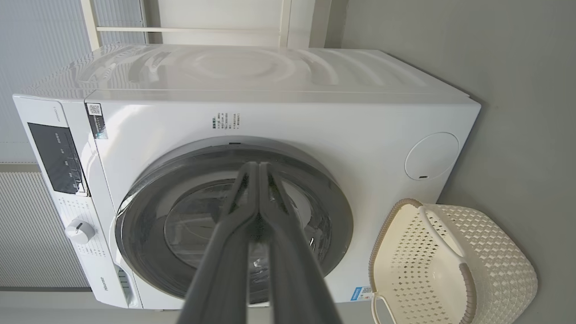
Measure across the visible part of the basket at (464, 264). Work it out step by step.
Physical size: about 28.6 cm
Edge pixels: (370, 264), (531, 264)
Size in pixels = 531 - 370 = 161 px
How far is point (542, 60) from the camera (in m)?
0.373
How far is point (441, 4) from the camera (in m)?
0.571
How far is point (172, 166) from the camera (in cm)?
43.7
